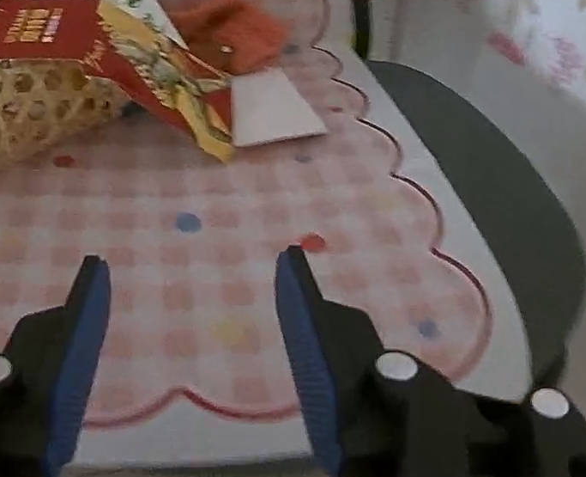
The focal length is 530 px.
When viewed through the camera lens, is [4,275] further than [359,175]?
No

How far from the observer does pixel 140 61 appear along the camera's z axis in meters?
0.318

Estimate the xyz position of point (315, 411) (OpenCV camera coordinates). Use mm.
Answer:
(5, 30, 88)

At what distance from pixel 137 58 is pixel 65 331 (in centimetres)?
27.3

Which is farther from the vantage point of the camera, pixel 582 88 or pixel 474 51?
pixel 474 51

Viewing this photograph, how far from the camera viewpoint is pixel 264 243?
0.303m

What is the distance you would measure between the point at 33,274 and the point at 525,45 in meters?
0.599

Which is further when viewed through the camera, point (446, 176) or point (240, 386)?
point (446, 176)

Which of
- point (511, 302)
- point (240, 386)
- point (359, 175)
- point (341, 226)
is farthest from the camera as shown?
point (359, 175)

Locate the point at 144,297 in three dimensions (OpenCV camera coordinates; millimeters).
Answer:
(-75, 32, 264)

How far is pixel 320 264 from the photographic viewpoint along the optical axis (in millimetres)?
294

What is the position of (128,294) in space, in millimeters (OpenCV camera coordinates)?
(-84, 30, 265)

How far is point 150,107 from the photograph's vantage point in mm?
310

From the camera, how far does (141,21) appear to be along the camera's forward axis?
341mm

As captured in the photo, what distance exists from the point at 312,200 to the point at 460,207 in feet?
0.313

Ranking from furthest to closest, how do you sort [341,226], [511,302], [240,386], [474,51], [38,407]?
[474,51] > [341,226] > [511,302] > [240,386] > [38,407]

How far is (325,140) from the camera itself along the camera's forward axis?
0.379 m

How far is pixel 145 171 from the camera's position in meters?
0.336

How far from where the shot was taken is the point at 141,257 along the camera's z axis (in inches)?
11.13

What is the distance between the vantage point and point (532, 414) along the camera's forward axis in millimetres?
76

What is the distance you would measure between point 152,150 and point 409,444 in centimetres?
32.0

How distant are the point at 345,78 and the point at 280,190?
0.168 metres

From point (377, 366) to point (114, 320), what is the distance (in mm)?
197
